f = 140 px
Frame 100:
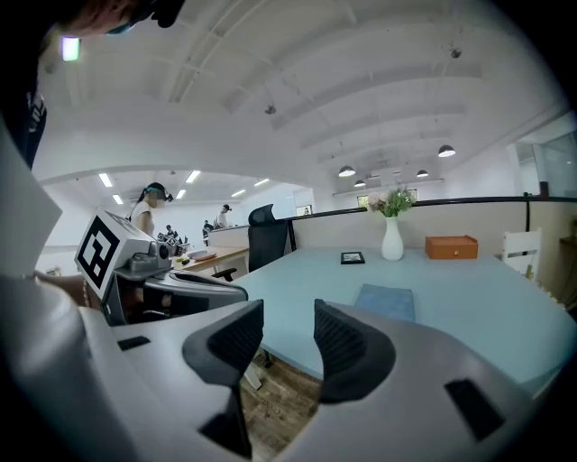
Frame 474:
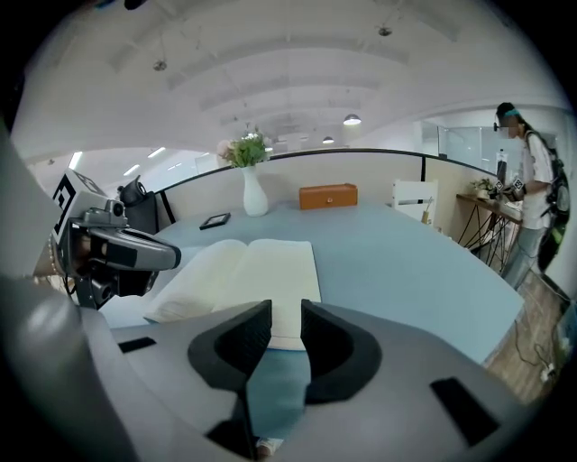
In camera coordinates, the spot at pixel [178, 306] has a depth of 16.1 centimeters.
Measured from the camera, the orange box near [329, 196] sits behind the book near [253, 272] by 28.7 centimeters.
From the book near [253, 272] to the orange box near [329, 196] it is 42.8 centimeters.
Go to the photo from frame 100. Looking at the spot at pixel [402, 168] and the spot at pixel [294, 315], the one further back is the spot at pixel [402, 168].
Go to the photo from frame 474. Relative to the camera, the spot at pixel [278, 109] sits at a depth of 340.7 centimeters.
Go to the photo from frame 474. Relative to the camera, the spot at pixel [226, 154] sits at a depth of 44.3 centimeters.
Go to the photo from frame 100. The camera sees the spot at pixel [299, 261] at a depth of 76.6 centimeters.
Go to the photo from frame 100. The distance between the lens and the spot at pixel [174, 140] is 157.1 centimeters.
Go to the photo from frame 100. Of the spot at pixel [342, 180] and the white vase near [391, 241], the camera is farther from the spot at pixel [342, 180].
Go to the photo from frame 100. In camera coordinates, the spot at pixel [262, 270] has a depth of 71.7 centimeters.
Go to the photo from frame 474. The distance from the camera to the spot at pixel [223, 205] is 76.9 centimeters.
